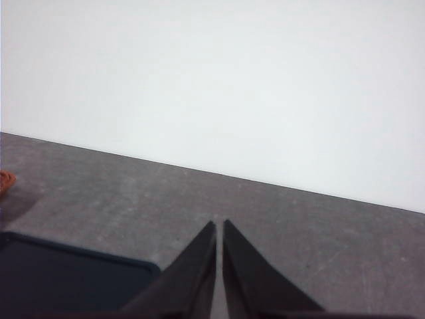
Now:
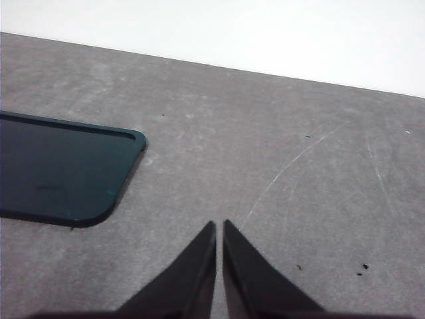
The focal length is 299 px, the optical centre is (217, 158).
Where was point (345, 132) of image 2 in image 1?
[343, 260]
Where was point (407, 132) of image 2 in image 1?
[402, 260]
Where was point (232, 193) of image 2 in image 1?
out of view
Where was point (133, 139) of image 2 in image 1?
[150, 271]
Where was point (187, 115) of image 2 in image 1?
hidden
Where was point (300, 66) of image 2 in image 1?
[304, 180]
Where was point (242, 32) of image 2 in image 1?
[252, 151]
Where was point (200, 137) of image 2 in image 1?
hidden
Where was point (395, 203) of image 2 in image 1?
out of view
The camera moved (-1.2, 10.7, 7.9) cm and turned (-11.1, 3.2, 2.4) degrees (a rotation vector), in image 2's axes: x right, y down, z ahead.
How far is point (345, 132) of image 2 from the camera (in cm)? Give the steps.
Match in image 1: (343, 260)
Lens distortion: small
Corrected for the turn = (343, 260) rotated by (11.1, -3.2, -2.4) degrees = (322, 193)
Disparity in y = 193 − 132 = 61 px
Pixels from centre = 193 − 158 = 35 px
Depth = (focal length × move down − pixels from centre × move ahead) / disparity = (299 × 10.7 − 35 × 7.9) / 61 = (3199.3 − 276.5) / 61 = 2922.8 / 61 = 47.9 cm
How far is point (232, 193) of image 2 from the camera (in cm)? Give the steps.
Match in image 1: out of view, so can't triangulate
Estimated depth ≈ 32.0 cm
